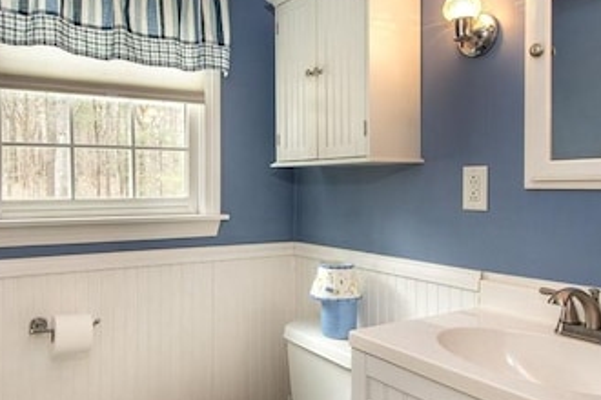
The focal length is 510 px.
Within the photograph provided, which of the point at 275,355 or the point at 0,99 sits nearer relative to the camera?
the point at 0,99

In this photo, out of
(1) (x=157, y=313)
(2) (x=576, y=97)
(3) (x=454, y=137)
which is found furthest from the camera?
(1) (x=157, y=313)

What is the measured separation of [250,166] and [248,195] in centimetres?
13

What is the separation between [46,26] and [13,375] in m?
1.17

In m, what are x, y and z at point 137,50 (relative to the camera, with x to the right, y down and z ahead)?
(-0.61, -0.56, 1.83)

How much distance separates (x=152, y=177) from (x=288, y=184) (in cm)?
62

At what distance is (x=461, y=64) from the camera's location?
1.61m

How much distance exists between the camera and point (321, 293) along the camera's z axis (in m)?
1.85

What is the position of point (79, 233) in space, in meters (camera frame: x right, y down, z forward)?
(-0.79, 0.12, 1.78)

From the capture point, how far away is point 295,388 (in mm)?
1994

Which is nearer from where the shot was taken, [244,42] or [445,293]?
[445,293]

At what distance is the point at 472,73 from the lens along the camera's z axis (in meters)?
1.58

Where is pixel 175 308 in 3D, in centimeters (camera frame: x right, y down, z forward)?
(-49, 42, 201)

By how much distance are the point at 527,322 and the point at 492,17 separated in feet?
2.84

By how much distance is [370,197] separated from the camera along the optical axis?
77.2 inches

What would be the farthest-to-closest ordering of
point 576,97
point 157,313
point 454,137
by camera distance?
point 157,313 → point 454,137 → point 576,97

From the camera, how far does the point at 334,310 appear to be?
1.86 meters

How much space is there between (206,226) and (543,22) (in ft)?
4.46

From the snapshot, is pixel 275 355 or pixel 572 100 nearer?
pixel 572 100

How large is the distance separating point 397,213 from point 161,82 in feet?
3.42

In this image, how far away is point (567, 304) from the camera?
1.30 meters

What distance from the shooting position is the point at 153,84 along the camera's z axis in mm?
1963

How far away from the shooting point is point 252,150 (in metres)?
2.19
